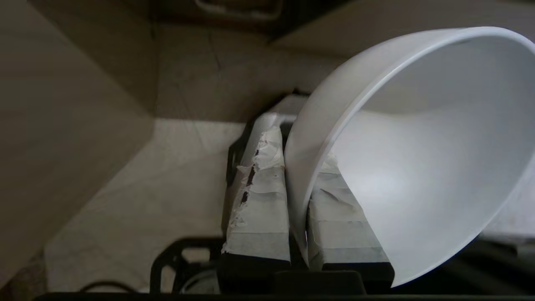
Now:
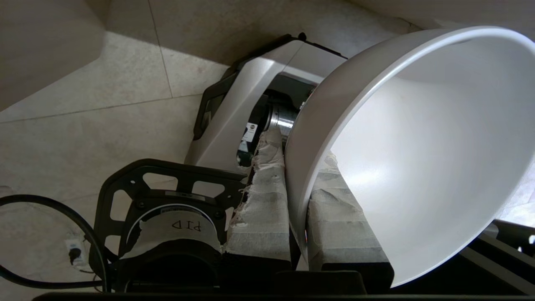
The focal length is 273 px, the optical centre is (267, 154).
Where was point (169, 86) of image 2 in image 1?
[203, 149]
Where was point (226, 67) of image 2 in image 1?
[244, 125]
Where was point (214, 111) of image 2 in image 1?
[239, 160]
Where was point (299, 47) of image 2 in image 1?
[293, 100]
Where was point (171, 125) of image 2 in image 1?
[210, 179]
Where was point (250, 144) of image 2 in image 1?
hidden
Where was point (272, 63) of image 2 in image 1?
[276, 115]
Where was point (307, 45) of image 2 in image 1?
[300, 96]
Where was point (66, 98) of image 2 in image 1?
[132, 173]
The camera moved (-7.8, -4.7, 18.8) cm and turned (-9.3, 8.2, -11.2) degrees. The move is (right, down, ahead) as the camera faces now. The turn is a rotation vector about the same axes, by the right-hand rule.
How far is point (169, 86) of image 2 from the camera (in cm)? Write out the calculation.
Same point in image 1: (203, 149)
Lens distortion: small
Corrected for the turn = (203, 149) rotated by (9.3, -8.2, 11.2) degrees = (165, 86)
Disparity in x = 165 - 169 = -4 px, too small to triangulate
Estimated depth ≈ 94.1 cm
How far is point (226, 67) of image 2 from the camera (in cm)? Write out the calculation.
Same point in image 1: (244, 125)
Lens distortion: small
Corrected for the turn = (244, 125) rotated by (9.3, -8.2, 11.2) degrees = (214, 70)
Disparity in x = 214 - 226 = -12 px
Pixels from centre = 214 - 267 = -53 px
Depth = (focal length × move right - pixels from centre × move ahead) / disparity = (273 × (-7.8) - (-53) × 18.8) / (-12) = (-2129.4 - (-996.4)) / (-12) = -1133 / (-12) = 94.4 cm
